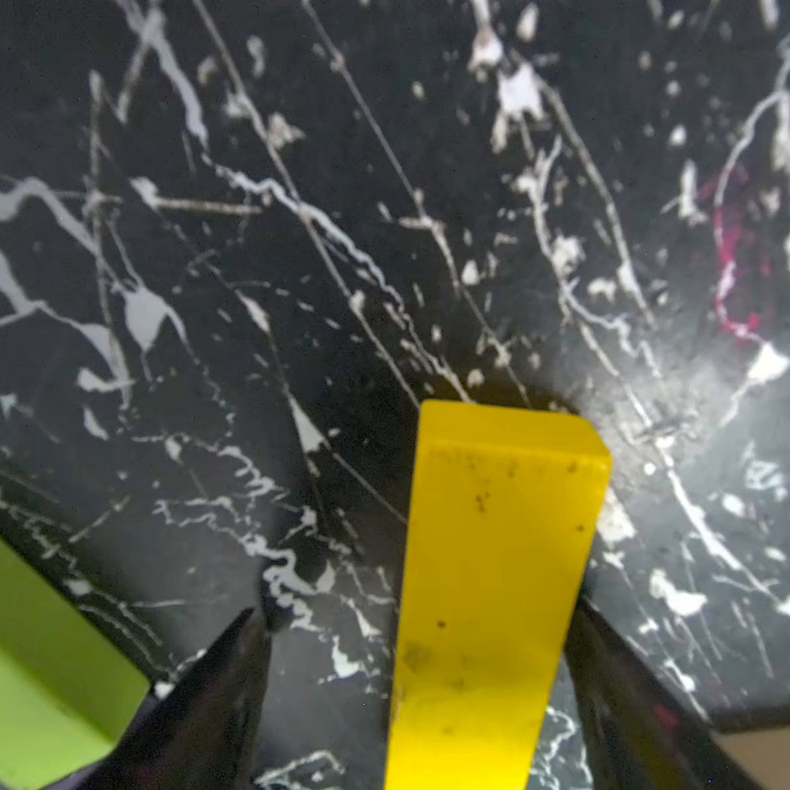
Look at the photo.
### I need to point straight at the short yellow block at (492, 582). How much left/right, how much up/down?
Needs 1.1 centimeters right and 2.7 centimeters up to point at the short yellow block at (492, 582).

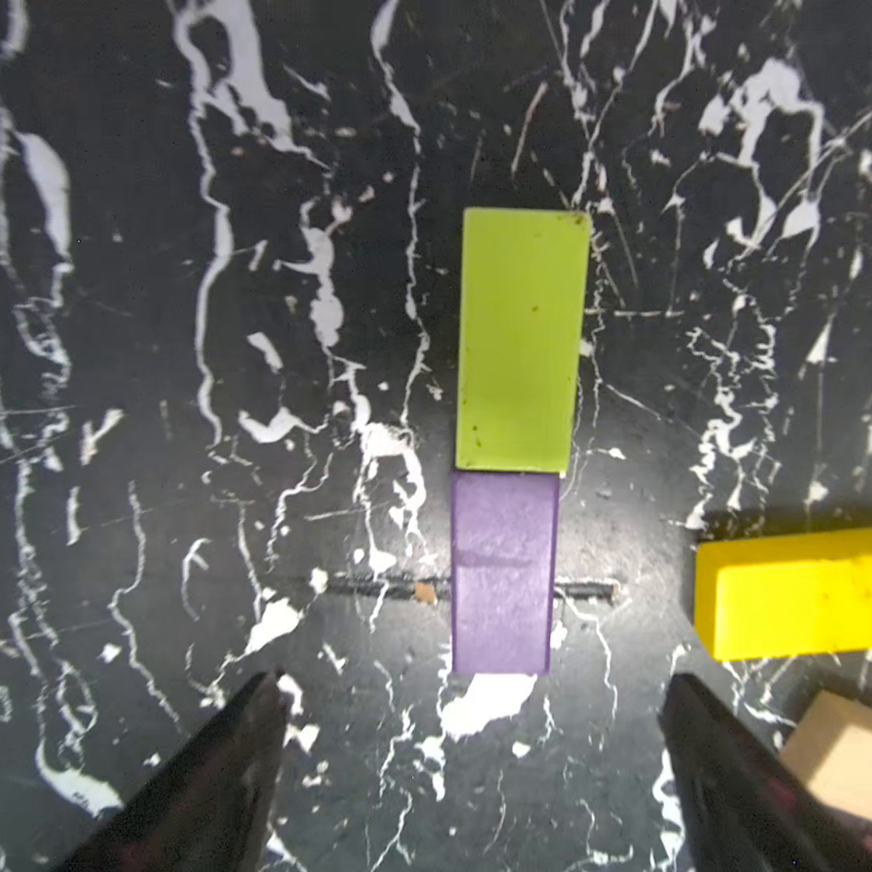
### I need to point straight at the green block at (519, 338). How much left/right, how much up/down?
Needs 0.9 centimeters right and 5.2 centimeters up to point at the green block at (519, 338).

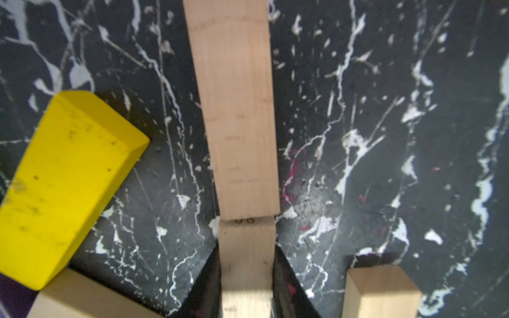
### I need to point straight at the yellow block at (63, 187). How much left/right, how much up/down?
Needs 7.2 centimeters left and 4.7 centimeters up to point at the yellow block at (63, 187).

